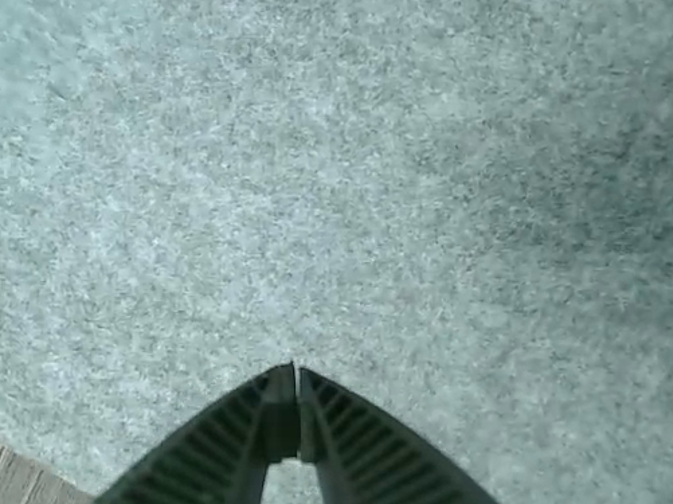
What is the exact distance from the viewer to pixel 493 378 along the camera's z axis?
0.24 meters

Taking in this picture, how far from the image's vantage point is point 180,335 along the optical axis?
0.852 ft

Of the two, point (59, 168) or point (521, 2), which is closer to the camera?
point (521, 2)

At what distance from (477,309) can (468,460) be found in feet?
0.20

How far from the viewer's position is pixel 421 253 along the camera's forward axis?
0.24 m

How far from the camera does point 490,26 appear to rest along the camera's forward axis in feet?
0.74

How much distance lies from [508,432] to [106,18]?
0.763ft

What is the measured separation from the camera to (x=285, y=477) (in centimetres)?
26.0

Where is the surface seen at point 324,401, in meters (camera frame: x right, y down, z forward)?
(-0.002, 0.029, 0.116)

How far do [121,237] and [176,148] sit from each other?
45mm

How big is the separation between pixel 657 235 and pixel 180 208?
0.18m

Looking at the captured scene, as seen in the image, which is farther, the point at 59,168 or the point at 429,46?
the point at 59,168

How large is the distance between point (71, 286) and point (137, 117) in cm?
7.9

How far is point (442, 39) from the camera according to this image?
0.23 m

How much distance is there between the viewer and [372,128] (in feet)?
0.78

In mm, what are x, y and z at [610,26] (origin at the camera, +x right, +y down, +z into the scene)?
(97, -80, 220)

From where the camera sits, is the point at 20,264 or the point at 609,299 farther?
the point at 20,264

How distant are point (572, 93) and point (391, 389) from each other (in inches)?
5.19

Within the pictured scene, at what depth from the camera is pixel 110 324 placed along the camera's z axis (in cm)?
26.4

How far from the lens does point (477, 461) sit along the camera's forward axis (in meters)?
0.24

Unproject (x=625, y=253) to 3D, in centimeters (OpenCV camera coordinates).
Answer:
(10.7, 0.1, 22.7)
